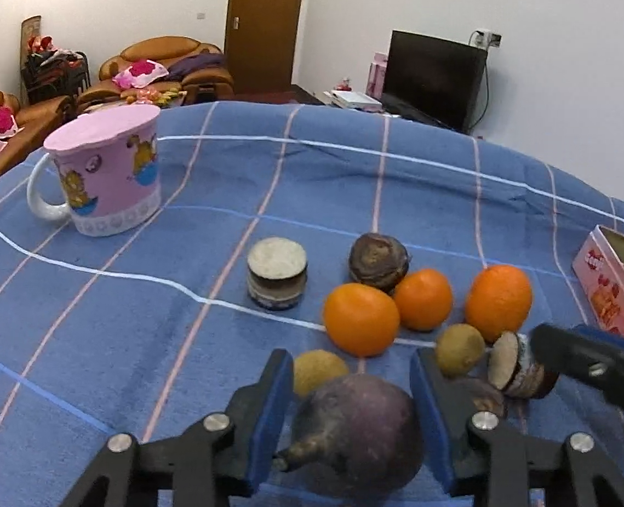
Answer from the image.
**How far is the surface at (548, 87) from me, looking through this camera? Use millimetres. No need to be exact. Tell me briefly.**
The depth is 1014 millimetres.

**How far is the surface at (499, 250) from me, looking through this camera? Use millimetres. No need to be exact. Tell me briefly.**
The depth is 254 millimetres.

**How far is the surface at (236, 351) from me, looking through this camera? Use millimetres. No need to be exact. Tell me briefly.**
The depth is 162 millimetres.

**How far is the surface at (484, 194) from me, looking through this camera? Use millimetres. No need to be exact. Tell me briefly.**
The depth is 272 millimetres.

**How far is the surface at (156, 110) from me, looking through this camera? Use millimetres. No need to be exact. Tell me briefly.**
The depth is 235 millimetres.

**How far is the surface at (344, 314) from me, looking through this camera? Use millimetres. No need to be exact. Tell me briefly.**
The depth is 158 millimetres.

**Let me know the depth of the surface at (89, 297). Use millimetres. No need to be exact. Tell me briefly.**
Depth: 177 millimetres.

